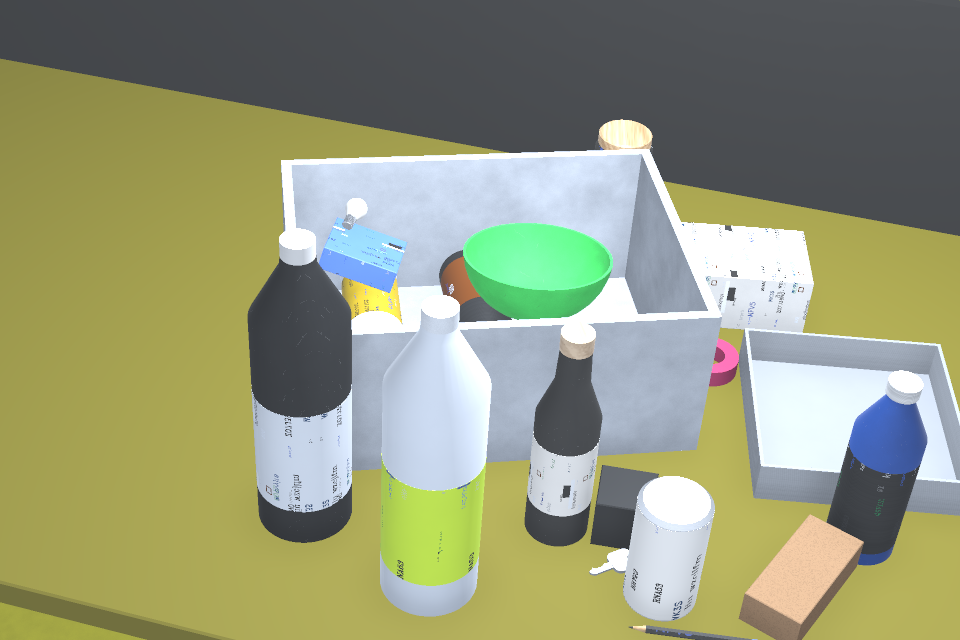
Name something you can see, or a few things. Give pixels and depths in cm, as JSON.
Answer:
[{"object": "bottle", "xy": [301, 396], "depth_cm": 125.3}]

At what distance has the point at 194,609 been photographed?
1294mm

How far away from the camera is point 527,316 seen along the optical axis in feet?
4.843

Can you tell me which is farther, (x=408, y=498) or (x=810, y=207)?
(x=810, y=207)

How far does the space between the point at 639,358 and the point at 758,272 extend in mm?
277

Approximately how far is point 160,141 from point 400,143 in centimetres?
30.8

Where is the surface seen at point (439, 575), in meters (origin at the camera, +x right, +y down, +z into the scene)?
(-0.035, 0.220, 1.270)

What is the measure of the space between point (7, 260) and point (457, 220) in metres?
0.517

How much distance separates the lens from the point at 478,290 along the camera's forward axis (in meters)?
1.488

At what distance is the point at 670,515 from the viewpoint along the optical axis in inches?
48.98

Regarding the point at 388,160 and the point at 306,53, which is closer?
the point at 388,160

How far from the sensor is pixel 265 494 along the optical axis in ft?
4.412

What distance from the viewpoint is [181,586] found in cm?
131.4

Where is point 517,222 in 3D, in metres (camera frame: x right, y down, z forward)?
(0.042, -0.108, 1.642)

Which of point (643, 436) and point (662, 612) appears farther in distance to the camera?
point (643, 436)

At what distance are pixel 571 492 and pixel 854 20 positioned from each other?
2.438 feet

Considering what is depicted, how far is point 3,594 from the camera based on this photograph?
51.84 inches

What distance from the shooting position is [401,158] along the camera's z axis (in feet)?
5.172
